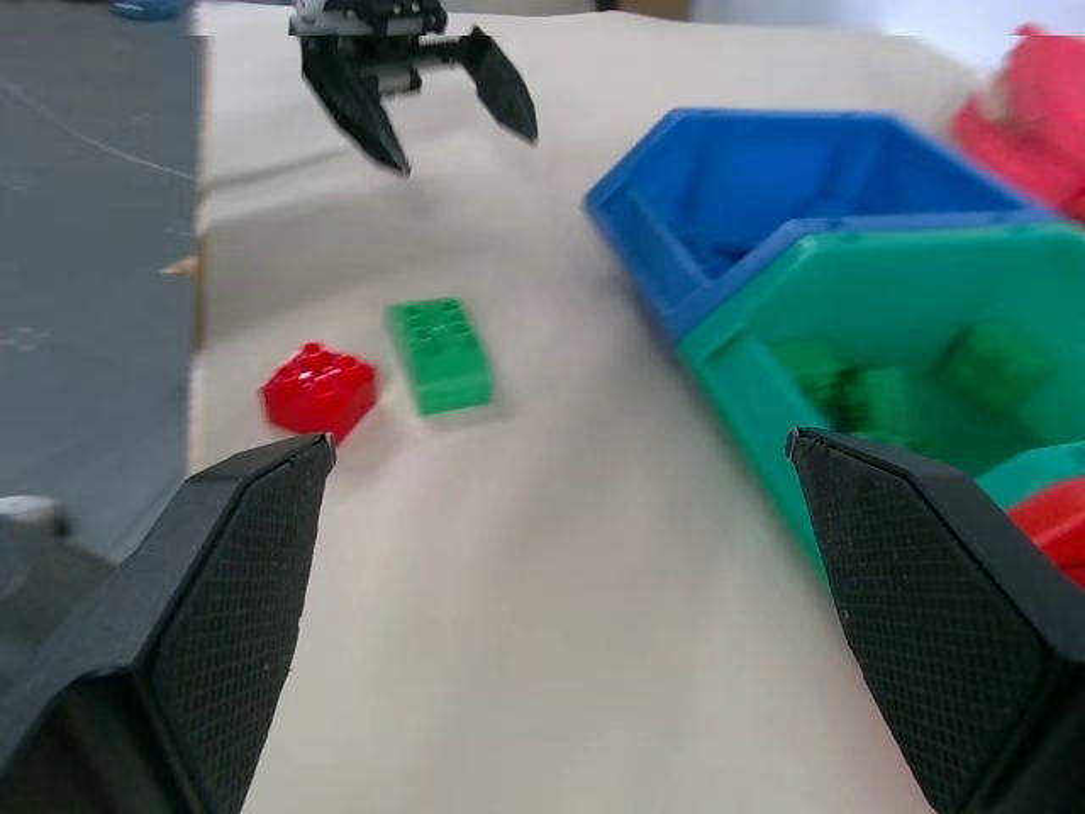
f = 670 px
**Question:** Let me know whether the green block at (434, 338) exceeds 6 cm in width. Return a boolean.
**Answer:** False

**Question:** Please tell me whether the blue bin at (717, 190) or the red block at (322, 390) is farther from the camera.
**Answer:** The blue bin

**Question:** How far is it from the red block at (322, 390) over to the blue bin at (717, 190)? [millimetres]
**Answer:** 234 mm

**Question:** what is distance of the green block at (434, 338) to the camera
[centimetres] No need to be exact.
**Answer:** 28 cm

